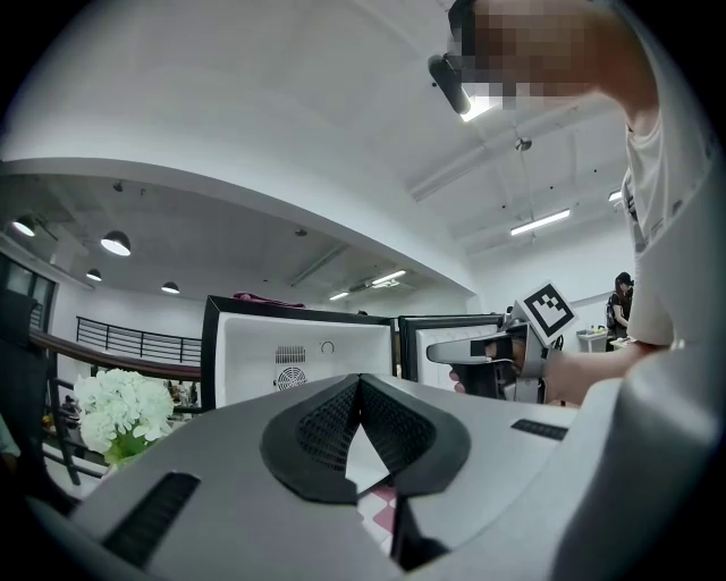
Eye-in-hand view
Question: How much distance separates the camera from the point at [511, 261]?
Answer: 335 cm

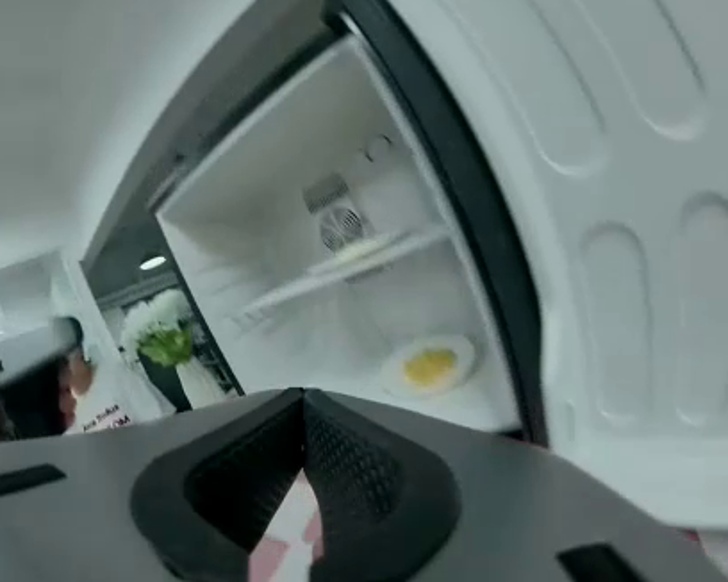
Question: How much distance separates the camera from the point at [430, 99]?
Answer: 15 cm

